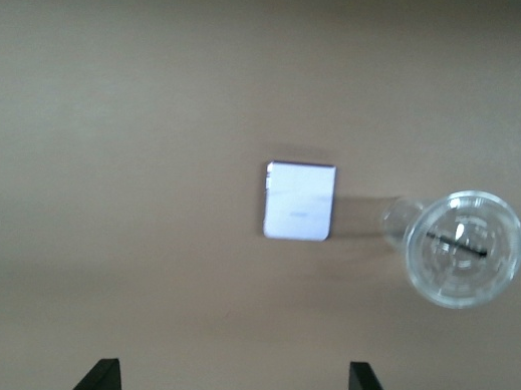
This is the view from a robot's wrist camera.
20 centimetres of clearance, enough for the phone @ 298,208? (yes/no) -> yes
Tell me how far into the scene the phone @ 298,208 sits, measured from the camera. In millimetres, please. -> 453
